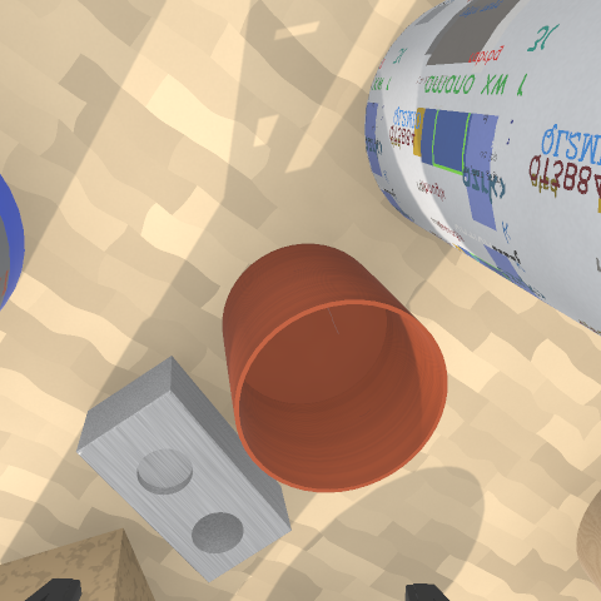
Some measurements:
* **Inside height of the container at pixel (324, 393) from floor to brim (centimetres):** 4 centimeters
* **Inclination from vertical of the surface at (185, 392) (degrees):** 0°
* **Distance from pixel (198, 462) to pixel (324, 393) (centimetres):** 4 centimeters
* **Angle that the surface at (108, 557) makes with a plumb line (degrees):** 0°
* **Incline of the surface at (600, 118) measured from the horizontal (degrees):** 90°
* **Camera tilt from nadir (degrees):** 23°
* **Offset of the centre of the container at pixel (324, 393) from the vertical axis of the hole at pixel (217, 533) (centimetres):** 7 centimeters
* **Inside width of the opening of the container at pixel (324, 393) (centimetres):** 5 centimeters
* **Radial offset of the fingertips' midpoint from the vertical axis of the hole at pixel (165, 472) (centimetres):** 2 centimeters
